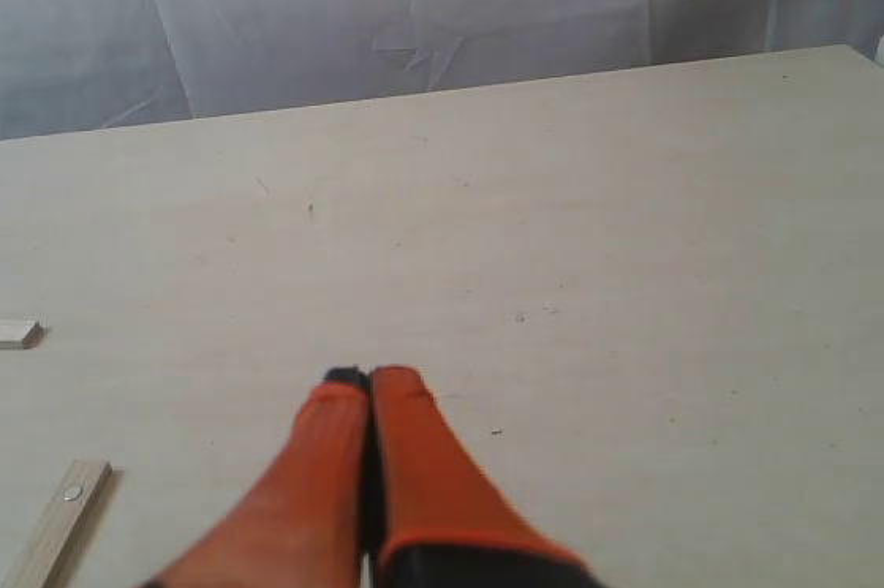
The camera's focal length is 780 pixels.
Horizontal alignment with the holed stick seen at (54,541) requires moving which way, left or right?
Left.
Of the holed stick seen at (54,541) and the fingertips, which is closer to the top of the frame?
The fingertips.
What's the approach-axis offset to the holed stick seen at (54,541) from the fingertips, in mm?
174 mm.
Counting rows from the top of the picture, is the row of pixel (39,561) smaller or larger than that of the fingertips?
Larger.
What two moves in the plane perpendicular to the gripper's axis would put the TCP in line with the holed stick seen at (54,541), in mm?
139 mm left / 182 mm down.
